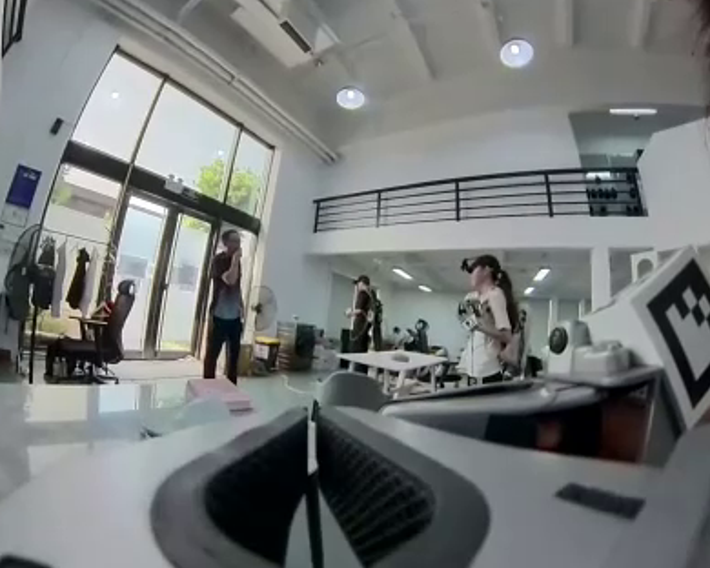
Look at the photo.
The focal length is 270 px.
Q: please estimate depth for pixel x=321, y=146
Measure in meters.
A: Roughly 5.358 m.
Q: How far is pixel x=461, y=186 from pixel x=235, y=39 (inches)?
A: About 186.6 in, straight-line.
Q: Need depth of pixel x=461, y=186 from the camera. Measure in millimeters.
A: That's 4541 mm.
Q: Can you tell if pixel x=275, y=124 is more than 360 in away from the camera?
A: no
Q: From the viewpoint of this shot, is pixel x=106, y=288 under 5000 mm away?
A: yes
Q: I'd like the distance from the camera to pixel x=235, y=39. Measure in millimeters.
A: Roughly 3433 mm from the viewpoint.
